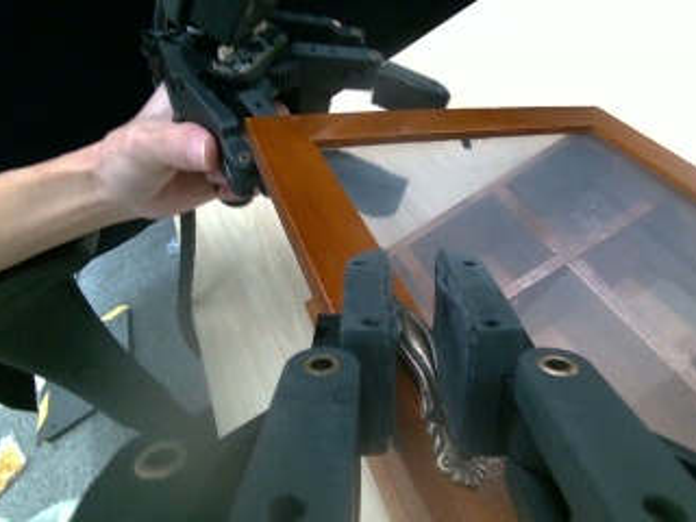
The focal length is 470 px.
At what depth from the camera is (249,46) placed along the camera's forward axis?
235 mm

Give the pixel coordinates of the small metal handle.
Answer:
(420, 359)

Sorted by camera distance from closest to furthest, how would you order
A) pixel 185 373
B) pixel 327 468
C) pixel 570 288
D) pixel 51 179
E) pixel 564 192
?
1. pixel 327 468
2. pixel 570 288
3. pixel 564 192
4. pixel 51 179
5. pixel 185 373

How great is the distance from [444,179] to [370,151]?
0.036 m

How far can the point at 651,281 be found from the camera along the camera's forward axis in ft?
0.604

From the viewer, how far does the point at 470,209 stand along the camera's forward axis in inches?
7.94

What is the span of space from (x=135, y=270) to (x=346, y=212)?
211.1 cm

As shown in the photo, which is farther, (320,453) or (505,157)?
(505,157)

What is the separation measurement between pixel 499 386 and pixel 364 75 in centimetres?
21.1

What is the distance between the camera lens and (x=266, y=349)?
341mm

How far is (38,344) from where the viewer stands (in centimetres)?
44.4

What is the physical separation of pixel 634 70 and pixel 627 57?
1.8 cm

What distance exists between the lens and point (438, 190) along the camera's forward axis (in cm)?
20.6

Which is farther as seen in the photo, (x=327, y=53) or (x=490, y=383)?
(x=327, y=53)

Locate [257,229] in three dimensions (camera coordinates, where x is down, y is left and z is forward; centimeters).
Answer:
(-2.8, 8.0, 42.6)

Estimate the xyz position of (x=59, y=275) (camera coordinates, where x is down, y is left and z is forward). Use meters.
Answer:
(0.011, 0.224, 0.376)

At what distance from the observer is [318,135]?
208 millimetres

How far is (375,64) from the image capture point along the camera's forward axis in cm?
25.0
